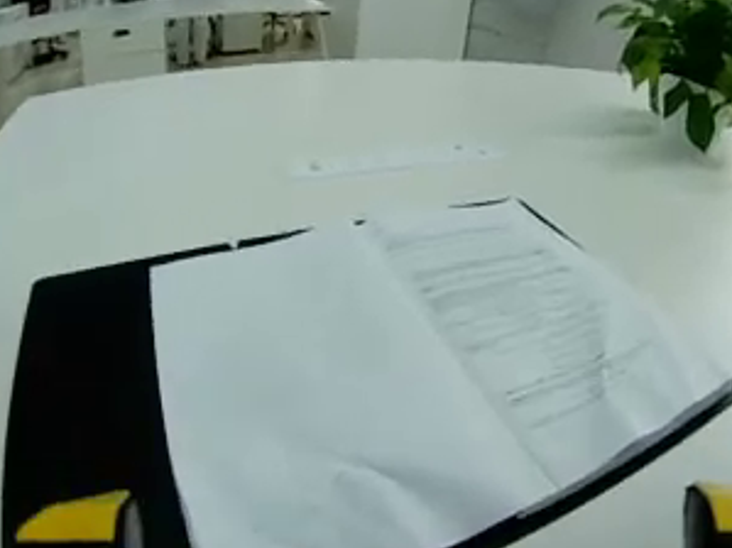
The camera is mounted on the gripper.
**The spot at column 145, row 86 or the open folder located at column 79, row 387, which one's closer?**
I'd say the open folder located at column 79, row 387.

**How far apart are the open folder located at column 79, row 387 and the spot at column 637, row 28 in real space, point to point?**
roughly 39 in

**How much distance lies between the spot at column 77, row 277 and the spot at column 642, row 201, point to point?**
The distance is about 25 in.

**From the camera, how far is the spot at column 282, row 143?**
Estimated at 26 in.

